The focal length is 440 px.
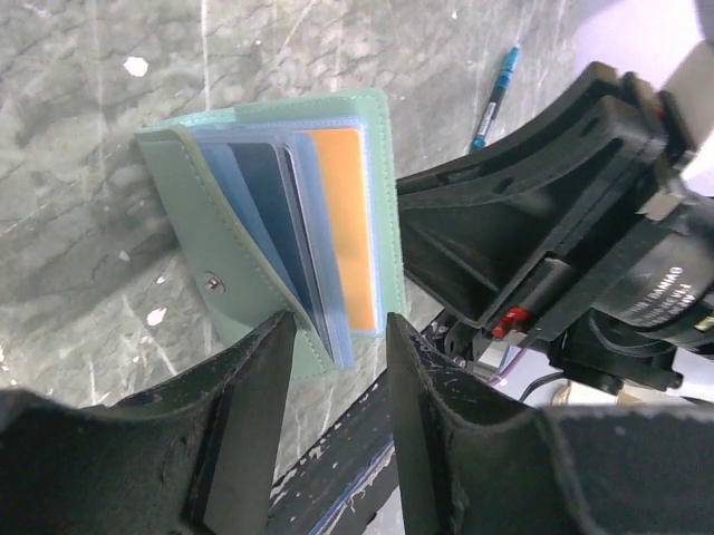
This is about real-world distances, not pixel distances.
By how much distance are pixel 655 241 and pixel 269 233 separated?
12.0cm

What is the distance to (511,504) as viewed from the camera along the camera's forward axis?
0.045 meters

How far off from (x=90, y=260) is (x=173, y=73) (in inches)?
2.98

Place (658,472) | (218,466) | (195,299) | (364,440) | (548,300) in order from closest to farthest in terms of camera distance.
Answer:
1. (658,472)
2. (218,466)
3. (548,300)
4. (195,299)
5. (364,440)

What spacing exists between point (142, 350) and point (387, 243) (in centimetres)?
10.9

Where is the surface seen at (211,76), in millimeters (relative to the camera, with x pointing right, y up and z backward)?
(-58, 78, -174)

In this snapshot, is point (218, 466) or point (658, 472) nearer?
point (658, 472)

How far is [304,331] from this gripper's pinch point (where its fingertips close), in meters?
0.022

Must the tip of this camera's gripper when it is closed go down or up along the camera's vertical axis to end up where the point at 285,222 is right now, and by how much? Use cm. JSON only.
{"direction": "up", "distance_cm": 3.4}

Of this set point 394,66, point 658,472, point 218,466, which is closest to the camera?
point 658,472

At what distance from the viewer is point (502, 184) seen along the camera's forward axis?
158 mm

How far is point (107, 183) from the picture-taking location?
0.154 m

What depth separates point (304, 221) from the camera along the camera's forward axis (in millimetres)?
139

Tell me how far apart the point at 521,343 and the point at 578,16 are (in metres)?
0.449

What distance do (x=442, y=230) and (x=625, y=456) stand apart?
0.154 metres

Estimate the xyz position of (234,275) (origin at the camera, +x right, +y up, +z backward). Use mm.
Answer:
(-43, -2, -157)

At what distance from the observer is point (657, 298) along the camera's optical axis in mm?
154

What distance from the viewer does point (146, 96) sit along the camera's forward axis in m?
0.158

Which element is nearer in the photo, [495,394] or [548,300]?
[495,394]

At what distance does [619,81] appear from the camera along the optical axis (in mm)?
153

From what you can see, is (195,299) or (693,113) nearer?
(693,113)

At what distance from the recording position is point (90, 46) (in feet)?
0.465

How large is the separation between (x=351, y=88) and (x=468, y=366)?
266mm

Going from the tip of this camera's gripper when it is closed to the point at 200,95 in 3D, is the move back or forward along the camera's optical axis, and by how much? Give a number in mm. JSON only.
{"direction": "forward", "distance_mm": 23}

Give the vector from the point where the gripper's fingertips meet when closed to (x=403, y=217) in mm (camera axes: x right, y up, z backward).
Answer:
(19, 41, -35)

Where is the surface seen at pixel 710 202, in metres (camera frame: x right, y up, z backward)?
(0.117, 0.022, -0.142)

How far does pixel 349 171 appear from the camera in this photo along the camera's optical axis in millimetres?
139
